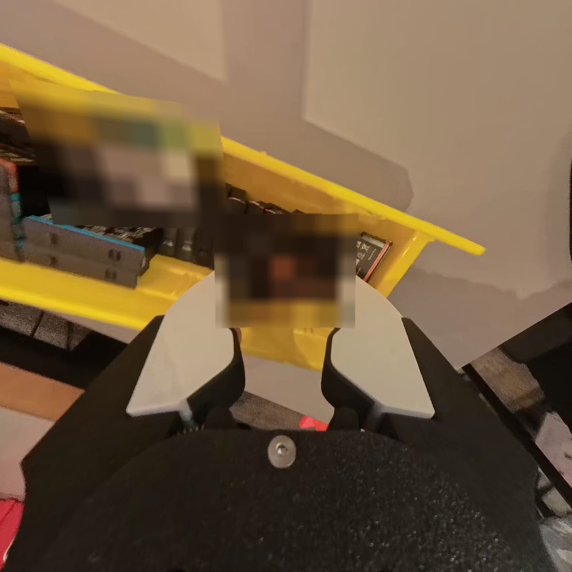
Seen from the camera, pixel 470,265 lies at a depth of 23 cm.
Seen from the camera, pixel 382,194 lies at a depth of 20 cm.
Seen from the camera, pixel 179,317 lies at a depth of 9 cm.
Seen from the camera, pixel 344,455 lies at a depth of 5 cm.
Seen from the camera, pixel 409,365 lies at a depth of 7 cm.
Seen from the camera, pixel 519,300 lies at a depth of 26 cm.
